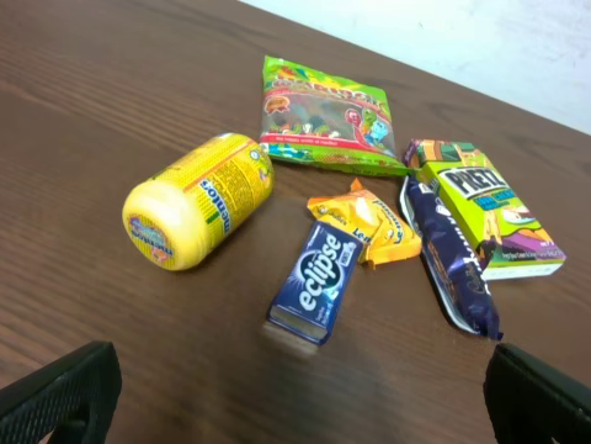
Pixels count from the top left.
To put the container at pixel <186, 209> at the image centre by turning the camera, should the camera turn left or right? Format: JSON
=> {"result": "left"}
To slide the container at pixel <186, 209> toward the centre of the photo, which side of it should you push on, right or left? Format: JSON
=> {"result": "left"}
